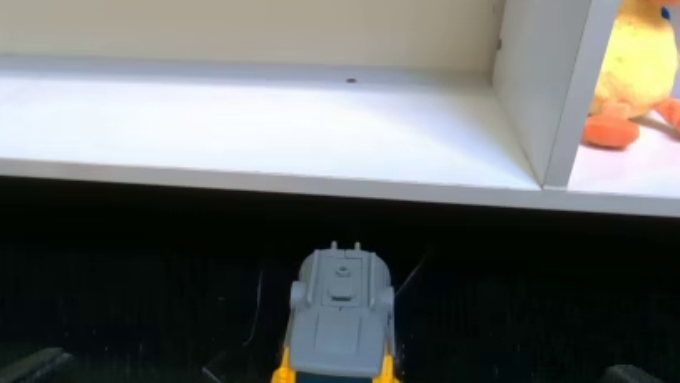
sensor-to-spot at x=592, y=27 distance: 25 centimetres
range delta the spot at x=218, y=86 minus the truck near x=336, y=375: 21 centimetres
spatial distance the spot at x=258, y=149 to the truck near x=336, y=375: 16 centimetres
depth at the spot at x=376, y=59: 46 centimetres
